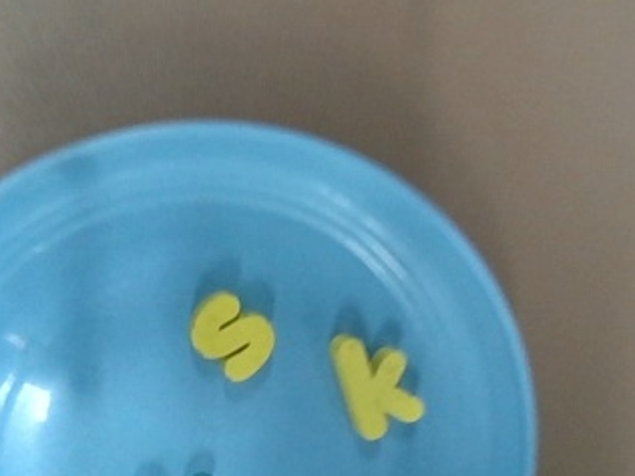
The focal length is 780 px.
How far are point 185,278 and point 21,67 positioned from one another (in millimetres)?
74

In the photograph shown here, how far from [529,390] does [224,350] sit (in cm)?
9.2

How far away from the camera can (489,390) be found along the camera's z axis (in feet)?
0.785

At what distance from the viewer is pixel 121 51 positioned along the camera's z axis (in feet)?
0.716

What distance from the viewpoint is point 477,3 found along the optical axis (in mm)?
246

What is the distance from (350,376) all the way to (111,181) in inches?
3.55

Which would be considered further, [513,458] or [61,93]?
[513,458]

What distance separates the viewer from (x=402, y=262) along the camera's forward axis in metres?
0.232

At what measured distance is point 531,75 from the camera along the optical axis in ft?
0.832

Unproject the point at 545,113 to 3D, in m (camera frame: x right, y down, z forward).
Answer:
(0.074, -0.041, 0.256)

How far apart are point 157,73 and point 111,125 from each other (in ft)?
0.065

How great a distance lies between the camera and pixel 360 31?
0.237m

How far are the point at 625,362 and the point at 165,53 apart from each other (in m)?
0.186

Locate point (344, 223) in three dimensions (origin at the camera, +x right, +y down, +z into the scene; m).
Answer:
(0.008, -0.004, 0.227)

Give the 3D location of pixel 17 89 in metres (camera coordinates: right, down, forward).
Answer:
(-0.082, -0.041, 0.211)

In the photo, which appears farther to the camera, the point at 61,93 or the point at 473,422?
the point at 473,422

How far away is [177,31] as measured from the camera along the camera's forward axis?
0.728ft

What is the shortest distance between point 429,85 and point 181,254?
93 millimetres

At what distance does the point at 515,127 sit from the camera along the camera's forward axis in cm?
25.3

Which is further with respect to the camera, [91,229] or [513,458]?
[513,458]

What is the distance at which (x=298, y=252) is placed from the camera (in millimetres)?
229
